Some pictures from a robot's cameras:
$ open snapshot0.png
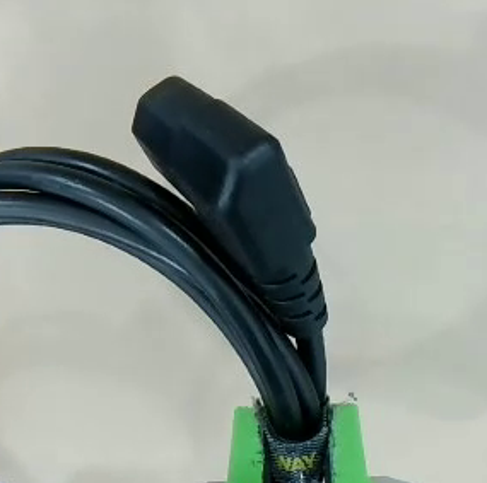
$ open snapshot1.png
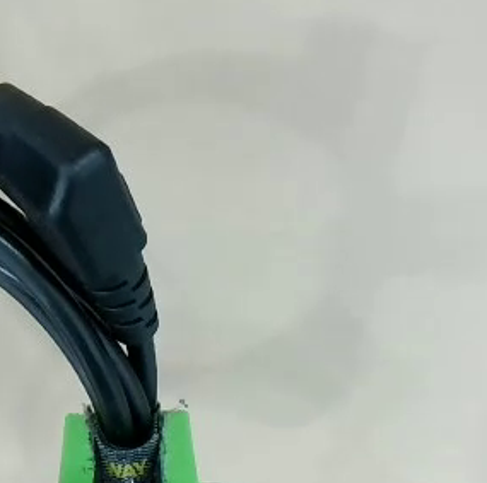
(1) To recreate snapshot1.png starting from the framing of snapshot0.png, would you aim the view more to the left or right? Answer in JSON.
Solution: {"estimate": "right"}
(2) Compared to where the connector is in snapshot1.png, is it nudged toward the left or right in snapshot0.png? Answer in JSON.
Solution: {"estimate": "right"}
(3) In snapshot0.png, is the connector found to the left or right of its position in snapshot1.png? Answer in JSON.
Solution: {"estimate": "right"}
